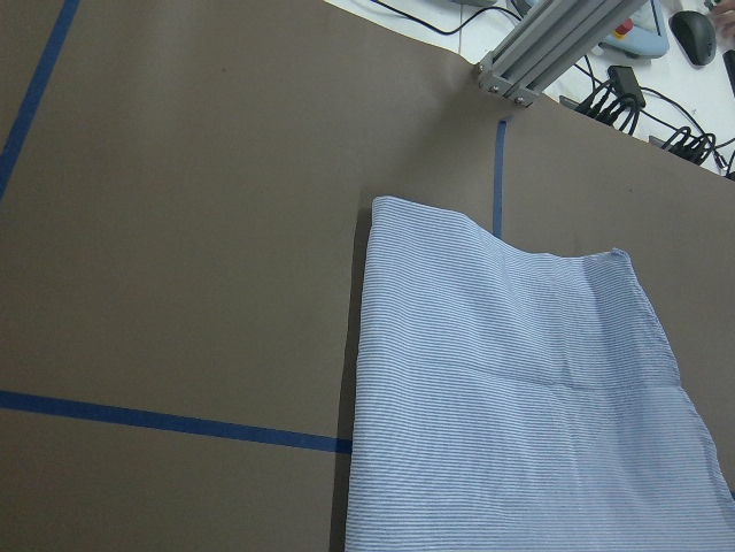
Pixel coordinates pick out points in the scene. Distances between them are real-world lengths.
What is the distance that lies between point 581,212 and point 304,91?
317 mm

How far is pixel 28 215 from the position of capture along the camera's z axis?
35.2 centimetres

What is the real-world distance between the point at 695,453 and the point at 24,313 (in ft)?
1.929

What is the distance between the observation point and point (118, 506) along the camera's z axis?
32.5 cm

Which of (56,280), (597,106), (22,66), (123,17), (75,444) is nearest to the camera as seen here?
(75,444)

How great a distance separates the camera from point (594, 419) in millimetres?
479

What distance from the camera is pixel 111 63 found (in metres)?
0.406

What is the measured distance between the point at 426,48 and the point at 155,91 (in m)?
0.277

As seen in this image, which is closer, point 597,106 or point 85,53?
point 85,53

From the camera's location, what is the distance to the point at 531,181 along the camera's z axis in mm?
556

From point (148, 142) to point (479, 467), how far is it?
358 mm

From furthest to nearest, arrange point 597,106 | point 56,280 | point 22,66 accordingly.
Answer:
point 597,106 > point 22,66 > point 56,280

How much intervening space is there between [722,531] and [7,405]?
61.5 cm

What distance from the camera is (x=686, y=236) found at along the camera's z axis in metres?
0.637

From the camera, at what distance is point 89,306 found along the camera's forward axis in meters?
0.351

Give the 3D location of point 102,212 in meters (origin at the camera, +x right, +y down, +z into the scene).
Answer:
(-0.185, -0.047, 0.372)

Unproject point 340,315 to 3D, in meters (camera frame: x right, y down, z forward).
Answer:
(-0.022, 0.029, 0.425)

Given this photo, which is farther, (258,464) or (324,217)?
(324,217)

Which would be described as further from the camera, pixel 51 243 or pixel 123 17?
pixel 123 17

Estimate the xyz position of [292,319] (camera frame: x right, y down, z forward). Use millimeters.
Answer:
(-58, 30, 407)

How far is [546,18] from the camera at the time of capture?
0.470 metres

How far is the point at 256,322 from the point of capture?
394mm

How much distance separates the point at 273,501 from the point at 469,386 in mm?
178
